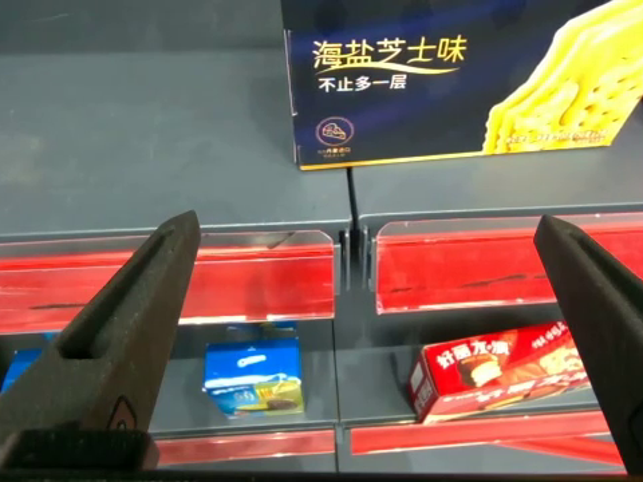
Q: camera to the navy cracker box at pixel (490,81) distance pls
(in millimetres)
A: 176 millimeters
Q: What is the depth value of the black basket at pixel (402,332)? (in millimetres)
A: not visible
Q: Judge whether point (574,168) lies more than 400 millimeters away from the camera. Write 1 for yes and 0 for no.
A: 0
